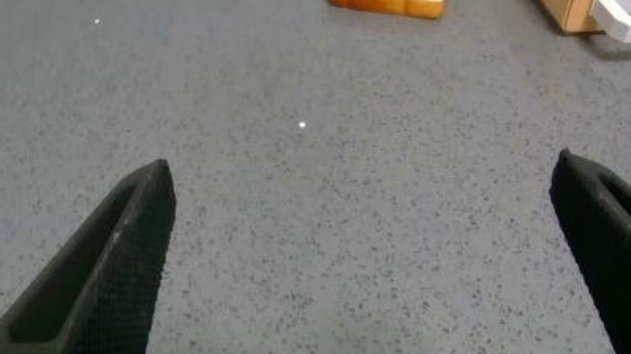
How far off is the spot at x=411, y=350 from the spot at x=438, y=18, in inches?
15 in
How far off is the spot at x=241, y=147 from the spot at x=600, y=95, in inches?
12 in
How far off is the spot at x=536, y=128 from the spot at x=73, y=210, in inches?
14 in
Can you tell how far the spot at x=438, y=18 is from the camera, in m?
0.55 m
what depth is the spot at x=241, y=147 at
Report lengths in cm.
41 cm
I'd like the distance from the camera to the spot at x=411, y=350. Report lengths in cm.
28 cm
